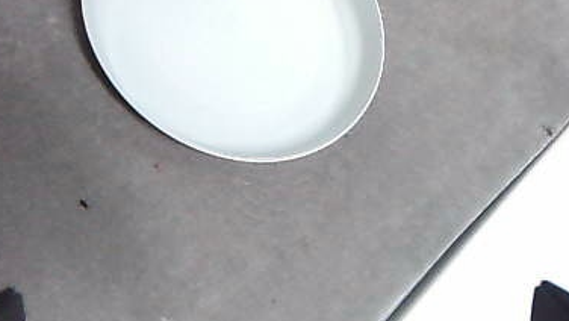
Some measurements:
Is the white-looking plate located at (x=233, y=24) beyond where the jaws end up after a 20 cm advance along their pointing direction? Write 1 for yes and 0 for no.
1
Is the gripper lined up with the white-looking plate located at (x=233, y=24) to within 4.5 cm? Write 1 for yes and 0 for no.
1
